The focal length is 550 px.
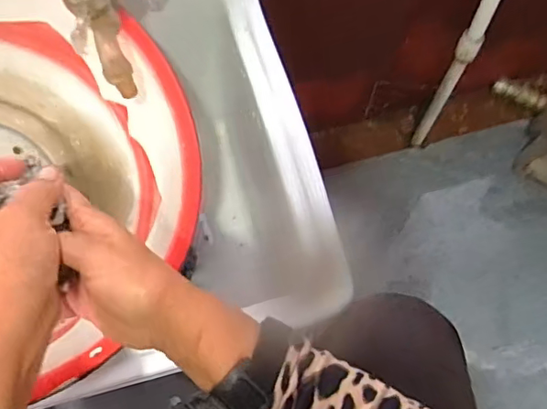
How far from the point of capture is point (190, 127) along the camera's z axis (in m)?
0.494

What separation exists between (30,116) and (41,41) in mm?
74

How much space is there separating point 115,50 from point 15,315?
0.242 m

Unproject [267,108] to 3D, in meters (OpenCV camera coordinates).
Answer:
(-0.007, -0.090, 0.541)

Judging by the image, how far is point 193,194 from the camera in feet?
1.591

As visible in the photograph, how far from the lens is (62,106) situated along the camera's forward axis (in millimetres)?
565

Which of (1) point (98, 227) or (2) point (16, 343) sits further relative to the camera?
(1) point (98, 227)

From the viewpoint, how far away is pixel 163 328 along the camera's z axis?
33.8cm

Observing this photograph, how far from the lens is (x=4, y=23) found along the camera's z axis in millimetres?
539

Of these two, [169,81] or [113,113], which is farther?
[113,113]

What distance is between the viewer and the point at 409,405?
0.336m

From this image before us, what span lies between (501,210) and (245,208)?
21.48 inches

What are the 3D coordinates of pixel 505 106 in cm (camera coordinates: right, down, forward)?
(45.4, -18.8, 111.5)

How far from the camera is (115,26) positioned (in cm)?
45.0

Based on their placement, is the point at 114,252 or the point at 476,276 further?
the point at 476,276

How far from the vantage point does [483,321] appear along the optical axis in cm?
91.2

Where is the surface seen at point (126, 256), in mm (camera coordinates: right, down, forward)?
(-92, 34, 339)

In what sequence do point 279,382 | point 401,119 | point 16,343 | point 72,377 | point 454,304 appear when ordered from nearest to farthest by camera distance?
1. point 16,343
2. point 279,382
3. point 72,377
4. point 454,304
5. point 401,119

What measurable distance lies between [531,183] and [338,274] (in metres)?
0.676

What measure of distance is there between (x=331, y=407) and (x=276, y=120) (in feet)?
0.962

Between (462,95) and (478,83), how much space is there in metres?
0.035

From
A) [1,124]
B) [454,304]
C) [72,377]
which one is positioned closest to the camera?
[72,377]

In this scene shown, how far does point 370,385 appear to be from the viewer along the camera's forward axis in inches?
13.54
